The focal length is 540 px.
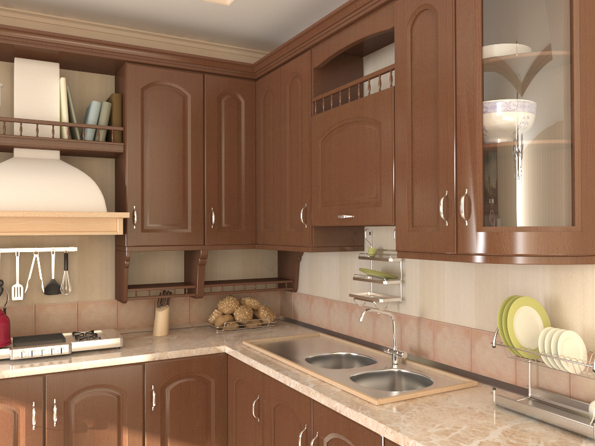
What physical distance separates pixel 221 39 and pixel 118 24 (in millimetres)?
570

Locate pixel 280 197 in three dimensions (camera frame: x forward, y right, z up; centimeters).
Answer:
(279, -8, 13)

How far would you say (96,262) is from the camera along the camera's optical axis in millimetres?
2915

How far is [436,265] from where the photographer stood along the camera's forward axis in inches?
87.5

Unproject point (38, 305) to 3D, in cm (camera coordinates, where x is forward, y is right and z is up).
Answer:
(277, -132, -42)

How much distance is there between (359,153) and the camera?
2179 mm

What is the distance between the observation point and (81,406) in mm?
2311

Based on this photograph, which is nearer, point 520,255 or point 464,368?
point 520,255

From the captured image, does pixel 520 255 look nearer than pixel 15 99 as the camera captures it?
Yes

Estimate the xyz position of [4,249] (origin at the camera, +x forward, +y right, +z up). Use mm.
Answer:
(2681, -1443, -133)

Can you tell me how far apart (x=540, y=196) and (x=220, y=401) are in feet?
5.76

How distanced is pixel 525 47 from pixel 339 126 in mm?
873

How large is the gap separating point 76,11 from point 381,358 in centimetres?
225

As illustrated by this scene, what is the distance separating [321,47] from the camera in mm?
2459

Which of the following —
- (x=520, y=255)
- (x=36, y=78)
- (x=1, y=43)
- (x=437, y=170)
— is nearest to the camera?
(x=520, y=255)

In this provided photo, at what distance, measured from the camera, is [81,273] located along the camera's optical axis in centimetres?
288

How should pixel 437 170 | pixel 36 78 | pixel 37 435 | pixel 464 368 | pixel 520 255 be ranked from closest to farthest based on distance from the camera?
pixel 520 255 → pixel 437 170 → pixel 464 368 → pixel 37 435 → pixel 36 78

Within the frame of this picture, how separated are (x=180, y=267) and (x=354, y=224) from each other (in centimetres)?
133

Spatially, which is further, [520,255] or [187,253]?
[187,253]

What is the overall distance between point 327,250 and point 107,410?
1.20m

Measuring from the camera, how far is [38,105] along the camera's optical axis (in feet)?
8.62

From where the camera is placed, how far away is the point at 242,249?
3.33m

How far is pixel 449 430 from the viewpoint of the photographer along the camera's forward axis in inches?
59.4
